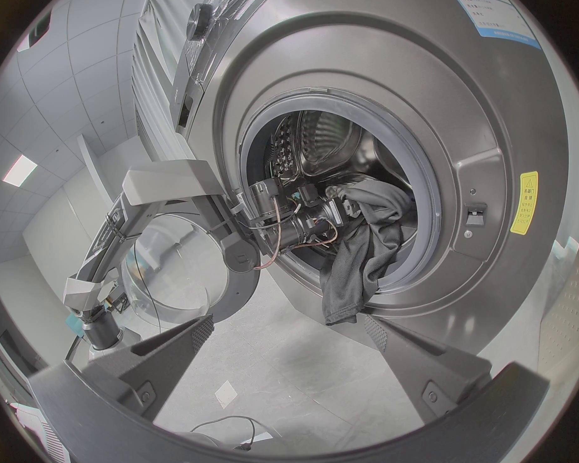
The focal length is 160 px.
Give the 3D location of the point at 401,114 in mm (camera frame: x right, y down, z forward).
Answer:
(89, -93, 97)

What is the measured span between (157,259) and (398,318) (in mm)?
540

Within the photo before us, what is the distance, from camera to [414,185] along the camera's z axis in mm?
122

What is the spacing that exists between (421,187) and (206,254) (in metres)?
0.410

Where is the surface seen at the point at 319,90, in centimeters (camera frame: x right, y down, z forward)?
(2.9, -13.1, 12.2)

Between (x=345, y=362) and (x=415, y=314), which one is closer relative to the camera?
(x=415, y=314)

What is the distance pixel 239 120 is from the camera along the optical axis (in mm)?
211

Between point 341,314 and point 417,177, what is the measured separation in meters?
0.225

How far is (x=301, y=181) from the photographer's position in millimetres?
554

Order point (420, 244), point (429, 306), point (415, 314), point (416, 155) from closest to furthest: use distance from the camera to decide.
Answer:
point (416, 155), point (420, 244), point (429, 306), point (415, 314)

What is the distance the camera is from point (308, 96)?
0.131m

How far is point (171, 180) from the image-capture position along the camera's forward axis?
18.6 cm

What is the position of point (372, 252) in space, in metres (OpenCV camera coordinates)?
(0.157, 0.038, 0.289)

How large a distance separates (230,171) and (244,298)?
0.333 metres

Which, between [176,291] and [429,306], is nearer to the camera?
[429,306]

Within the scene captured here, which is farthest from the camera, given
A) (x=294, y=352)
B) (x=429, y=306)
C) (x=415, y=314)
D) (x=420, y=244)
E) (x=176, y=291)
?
(x=294, y=352)

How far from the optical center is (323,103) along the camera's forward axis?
12.7cm

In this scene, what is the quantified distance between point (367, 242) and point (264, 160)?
0.247 metres

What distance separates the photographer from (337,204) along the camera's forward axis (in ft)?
0.863

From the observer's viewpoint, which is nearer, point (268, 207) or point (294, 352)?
point (268, 207)

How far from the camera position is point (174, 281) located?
370 millimetres

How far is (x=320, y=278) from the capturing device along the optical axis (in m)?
0.329

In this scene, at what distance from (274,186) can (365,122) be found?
158 millimetres
